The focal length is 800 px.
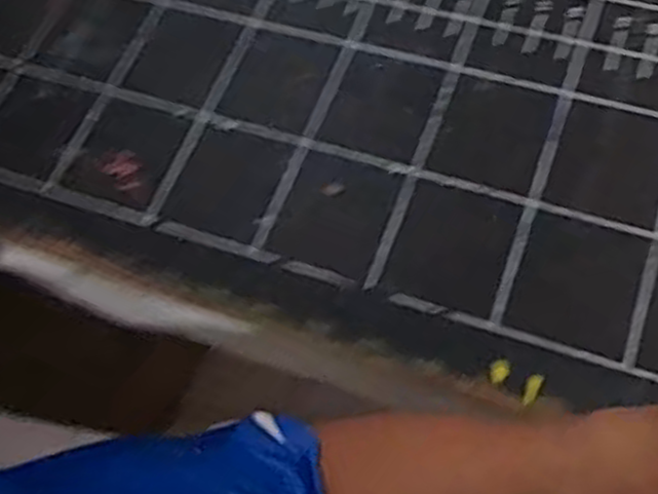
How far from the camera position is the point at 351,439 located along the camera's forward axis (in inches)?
16.85

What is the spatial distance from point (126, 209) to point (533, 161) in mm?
335

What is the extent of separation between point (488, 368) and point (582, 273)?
9.7 cm

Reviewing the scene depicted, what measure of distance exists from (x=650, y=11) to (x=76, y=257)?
510mm

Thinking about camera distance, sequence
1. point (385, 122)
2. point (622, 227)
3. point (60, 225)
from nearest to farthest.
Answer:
point (622, 227) < point (385, 122) < point (60, 225)

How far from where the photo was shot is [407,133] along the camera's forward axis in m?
0.66

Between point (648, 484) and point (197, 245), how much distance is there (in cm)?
42.2

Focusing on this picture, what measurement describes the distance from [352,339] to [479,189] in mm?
148

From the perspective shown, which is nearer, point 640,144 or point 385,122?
point 640,144

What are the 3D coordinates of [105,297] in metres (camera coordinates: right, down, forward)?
(-0.172, 0.035, 0.708)

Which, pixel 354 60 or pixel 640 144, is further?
pixel 354 60

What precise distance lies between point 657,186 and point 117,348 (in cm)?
66.4

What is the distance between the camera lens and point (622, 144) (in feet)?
1.96

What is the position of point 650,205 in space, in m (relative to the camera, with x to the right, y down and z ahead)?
(0.244, -0.029, 0.576)

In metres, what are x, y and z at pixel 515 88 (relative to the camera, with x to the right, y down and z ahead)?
(0.154, -0.130, 0.637)

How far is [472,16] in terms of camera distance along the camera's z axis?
2.219ft

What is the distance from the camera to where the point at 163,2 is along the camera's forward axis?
76.7 centimetres

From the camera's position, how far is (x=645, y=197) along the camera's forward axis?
57.9cm

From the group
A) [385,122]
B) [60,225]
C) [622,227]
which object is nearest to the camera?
[622,227]

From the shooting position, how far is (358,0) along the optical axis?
71.6 centimetres

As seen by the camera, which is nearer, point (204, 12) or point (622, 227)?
point (622, 227)

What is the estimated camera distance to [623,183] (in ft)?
1.93

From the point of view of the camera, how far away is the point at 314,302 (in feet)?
2.08
